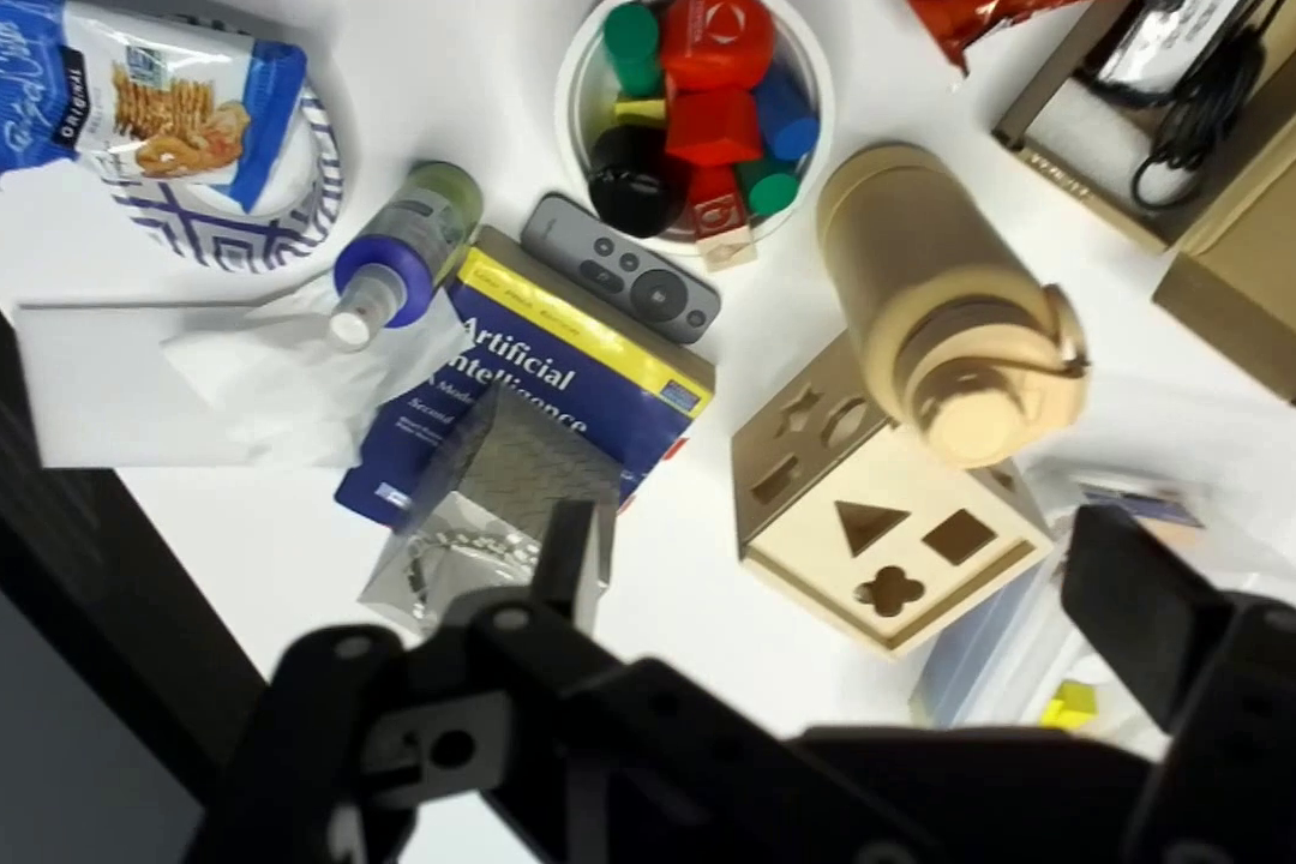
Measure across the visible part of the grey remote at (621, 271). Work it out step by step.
Actual size ≈ 13.8 cm
Endpoints: (532, 217), (709, 325)
Size in pixels = √((709 - 532)² + (325 - 217)²) = 207 px
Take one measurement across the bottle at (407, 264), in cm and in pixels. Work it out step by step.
Actual size ≈ 4.5 cm
Endpoints: (366, 227), (434, 288)
Size in pixels = √((434 - 366)² + (288 - 227)²) = 91 px
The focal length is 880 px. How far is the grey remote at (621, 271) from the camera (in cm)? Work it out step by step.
Depth = focal length · actual size / size in pixels = 880 · 13.8 / 207 = 58.7 cm
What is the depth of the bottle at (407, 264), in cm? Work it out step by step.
Depth = focal length · actual size / size in pixels = 880 · 4.5 / 91 = 43.5 cm
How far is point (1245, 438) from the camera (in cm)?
65.2
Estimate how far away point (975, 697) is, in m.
0.66
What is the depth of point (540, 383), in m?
0.59
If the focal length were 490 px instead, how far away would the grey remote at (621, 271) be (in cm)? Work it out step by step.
Depth = focal length · actual size / size in pixels = 490 · 13.8 / 207 = 32.7 cm
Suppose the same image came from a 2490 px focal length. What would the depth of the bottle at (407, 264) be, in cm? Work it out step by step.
Depth = focal length · actual size / size in pixels = 2490 · 4.5 / 91 = 123.1 cm
